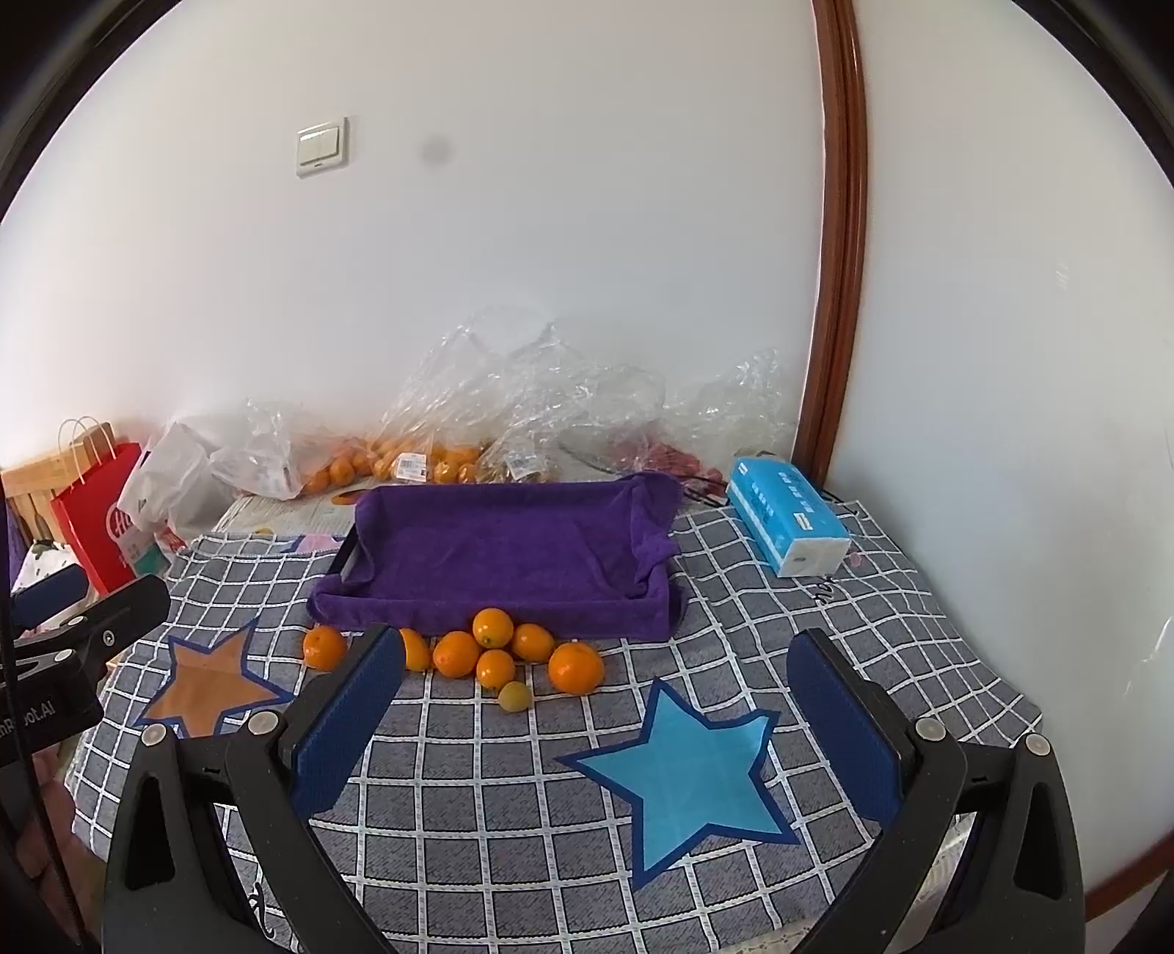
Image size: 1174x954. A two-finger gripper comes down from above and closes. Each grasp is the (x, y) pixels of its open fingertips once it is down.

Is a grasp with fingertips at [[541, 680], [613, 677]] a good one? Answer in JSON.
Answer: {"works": true}

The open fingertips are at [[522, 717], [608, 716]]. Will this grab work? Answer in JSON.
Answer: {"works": false, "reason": "misses"}

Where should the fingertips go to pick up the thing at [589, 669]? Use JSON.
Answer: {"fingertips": [[537, 675], [617, 674]]}

